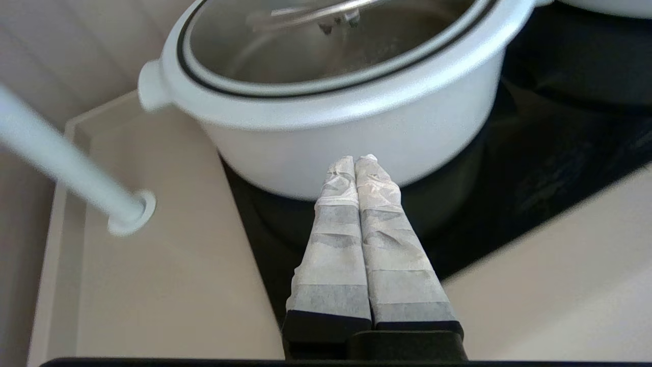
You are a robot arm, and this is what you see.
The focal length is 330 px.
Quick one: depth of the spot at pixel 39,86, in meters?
0.449 meters
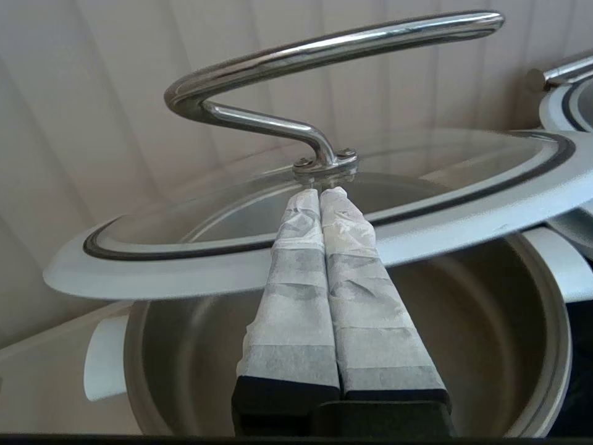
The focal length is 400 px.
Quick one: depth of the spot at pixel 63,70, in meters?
0.346 meters
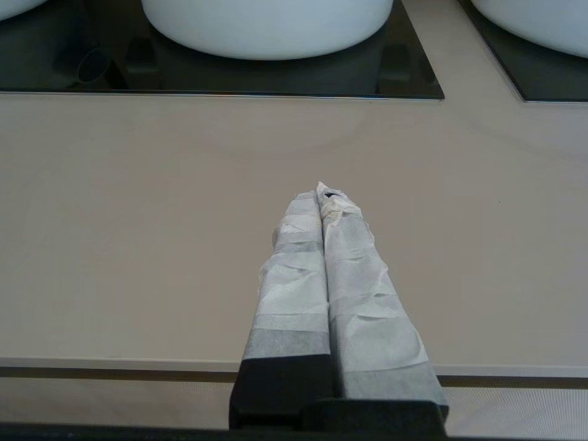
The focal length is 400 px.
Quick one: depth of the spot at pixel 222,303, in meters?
0.262 meters
